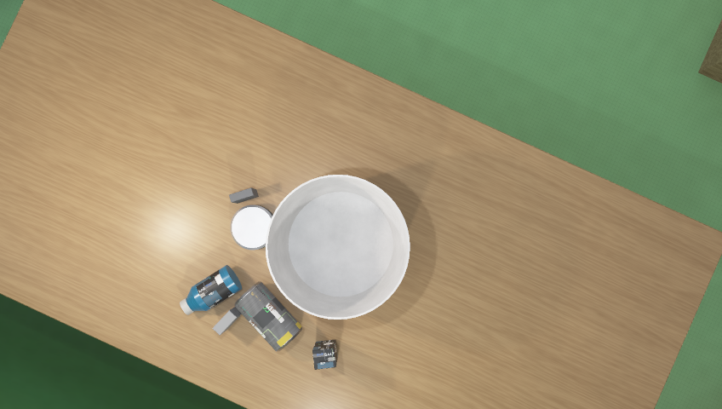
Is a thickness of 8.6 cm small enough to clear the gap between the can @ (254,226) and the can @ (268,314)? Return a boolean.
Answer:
false
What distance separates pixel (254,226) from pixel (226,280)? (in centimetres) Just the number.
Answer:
11.3
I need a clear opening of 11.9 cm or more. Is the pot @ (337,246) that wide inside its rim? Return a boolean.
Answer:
true
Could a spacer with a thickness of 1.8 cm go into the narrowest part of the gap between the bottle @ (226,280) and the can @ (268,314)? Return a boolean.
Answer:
false
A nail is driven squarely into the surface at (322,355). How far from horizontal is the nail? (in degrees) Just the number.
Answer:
90
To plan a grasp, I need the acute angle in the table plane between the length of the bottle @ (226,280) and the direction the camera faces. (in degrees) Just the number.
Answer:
58
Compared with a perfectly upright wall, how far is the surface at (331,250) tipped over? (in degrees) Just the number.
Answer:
90
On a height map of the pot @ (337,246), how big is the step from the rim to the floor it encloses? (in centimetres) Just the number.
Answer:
15.7
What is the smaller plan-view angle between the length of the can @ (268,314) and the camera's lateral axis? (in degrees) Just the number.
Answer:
47
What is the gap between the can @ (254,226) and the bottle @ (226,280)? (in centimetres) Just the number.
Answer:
4.4
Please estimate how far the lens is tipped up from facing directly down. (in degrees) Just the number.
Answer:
2
